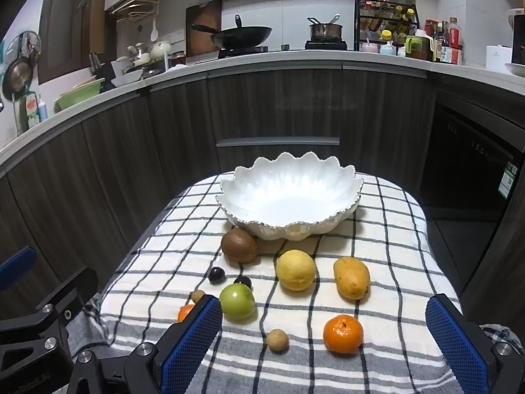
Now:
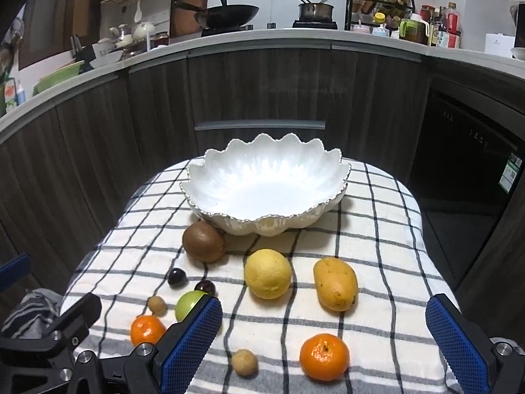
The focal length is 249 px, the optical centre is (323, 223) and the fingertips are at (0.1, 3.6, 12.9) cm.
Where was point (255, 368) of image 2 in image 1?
[286, 345]
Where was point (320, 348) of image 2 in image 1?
[339, 324]
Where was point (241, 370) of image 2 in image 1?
[274, 345]
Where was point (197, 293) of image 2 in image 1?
[237, 286]
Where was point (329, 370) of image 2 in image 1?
[347, 343]
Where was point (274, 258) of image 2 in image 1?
[301, 256]
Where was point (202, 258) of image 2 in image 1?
[238, 259]
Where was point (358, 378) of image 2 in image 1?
[370, 352]
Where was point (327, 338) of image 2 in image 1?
[346, 317]
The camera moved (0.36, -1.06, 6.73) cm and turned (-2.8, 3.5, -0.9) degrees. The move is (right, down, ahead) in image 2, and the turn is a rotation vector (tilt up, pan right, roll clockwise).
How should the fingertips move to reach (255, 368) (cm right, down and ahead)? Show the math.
Same point in image 1: (286, 345)
Lens distortion: too large to triangulate
Depth ≈ 20.3 cm
Right of the camera ≈ -6.5 cm
Down from the camera ≈ 13.9 cm
Offset = (right, down, depth) − fingertips = (-6.5, 13.9, 20.3) − (0.1, 3.6, 12.9) = (-6.6, 10.3, 7.4) cm
Would closing now pinch that exact spot? no
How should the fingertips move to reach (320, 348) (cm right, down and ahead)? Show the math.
Same point in image 1: (339, 324)
Lens distortion: too large to triangulate
Depth ≈ 20.5 cm
Right of the camera ≈ -0.3 cm
Down from the camera ≈ 11.3 cm
Offset = (right, down, depth) − fingertips = (-0.3, 11.3, 20.5) − (0.1, 3.6, 12.9) = (-0.4, 7.7, 7.6) cm
Would closing now pinch that exact spot? no
